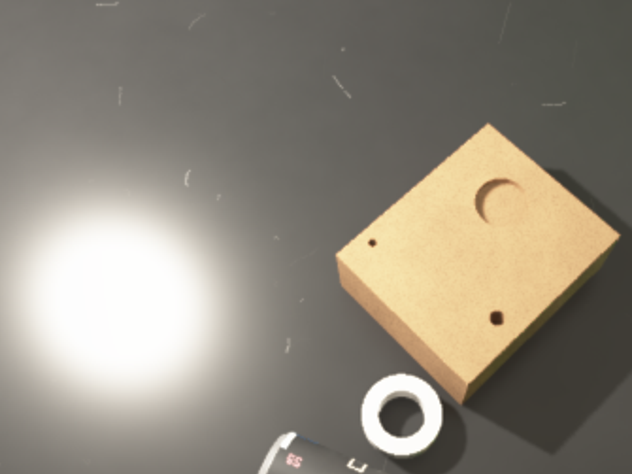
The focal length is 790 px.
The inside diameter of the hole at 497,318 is 0.4 inches.
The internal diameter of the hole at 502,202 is 1.5 inches.
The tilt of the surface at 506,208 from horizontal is 0 degrees.
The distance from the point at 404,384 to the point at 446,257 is 3.5 inches.
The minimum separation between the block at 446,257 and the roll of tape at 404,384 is 0.4 inches.
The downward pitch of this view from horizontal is 65 degrees.
